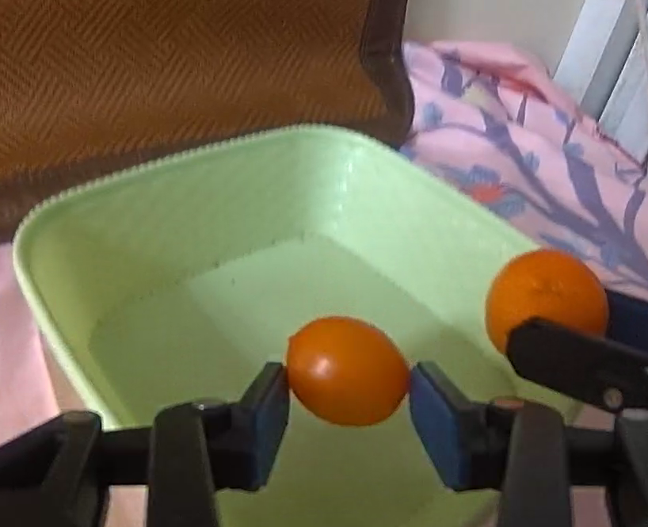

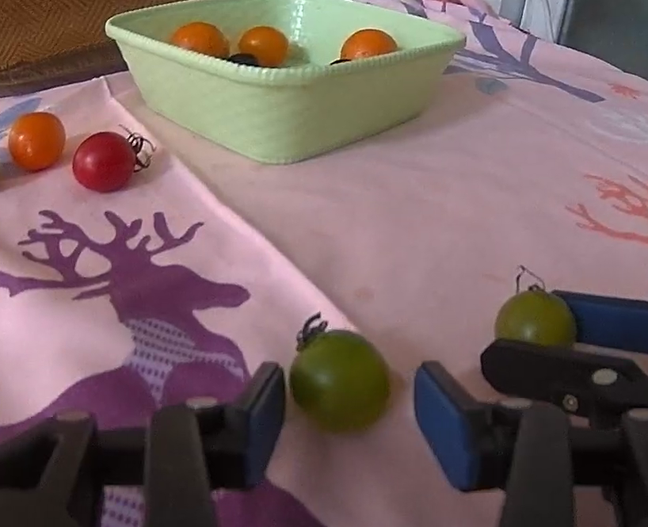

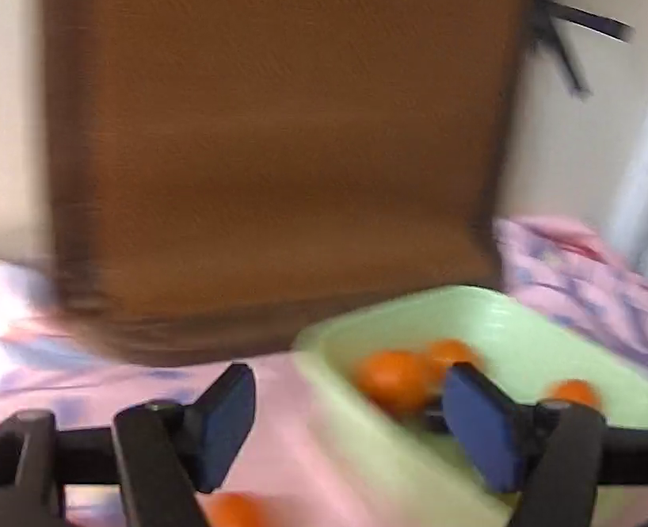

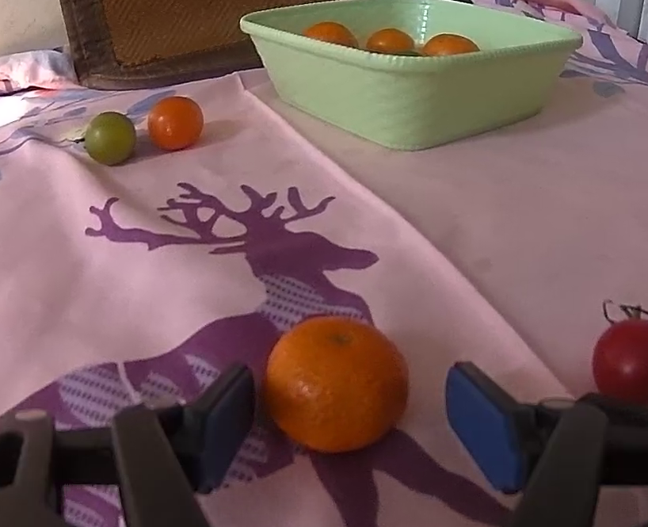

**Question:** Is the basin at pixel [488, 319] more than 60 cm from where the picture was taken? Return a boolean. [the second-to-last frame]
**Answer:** False

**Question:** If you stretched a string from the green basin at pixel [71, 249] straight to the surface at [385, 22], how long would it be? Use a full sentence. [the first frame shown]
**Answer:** The direct distance between the green basin at pixel [71, 249] and the surface at [385, 22] works out to 27.8 cm.

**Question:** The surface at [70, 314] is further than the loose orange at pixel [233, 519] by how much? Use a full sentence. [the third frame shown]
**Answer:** The depth offset of the surface at [70, 314] relative to the loose orange at pixel [233, 519] is 13.5 cm.

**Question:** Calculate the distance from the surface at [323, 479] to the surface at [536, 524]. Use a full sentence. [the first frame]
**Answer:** The Euclidean distance from the surface at [323, 479] to the surface at [536, 524] measures 13.6 cm.

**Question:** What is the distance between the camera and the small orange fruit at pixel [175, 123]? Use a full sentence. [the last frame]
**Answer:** The distance between the lens and the small orange fruit at pixel [175, 123] is 29.1 cm.

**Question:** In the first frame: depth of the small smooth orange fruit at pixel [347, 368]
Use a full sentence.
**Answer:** The estimated depth of the small smooth orange fruit at pixel [347, 368] from the camera is 13.5 cm.

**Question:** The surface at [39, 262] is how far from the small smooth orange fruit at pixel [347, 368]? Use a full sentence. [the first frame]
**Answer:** The small smooth orange fruit at pixel [347, 368] and the surface at [39, 262] sit about 11.2 cm from each other.

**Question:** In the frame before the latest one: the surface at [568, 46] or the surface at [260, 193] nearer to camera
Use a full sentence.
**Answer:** When the surface at [568, 46] and the surface at [260, 193] are compared by distance to the camera, the closer is the surface at [260, 193].

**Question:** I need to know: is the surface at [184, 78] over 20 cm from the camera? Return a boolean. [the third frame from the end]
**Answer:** True

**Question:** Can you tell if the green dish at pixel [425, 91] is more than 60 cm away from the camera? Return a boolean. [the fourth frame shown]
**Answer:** False

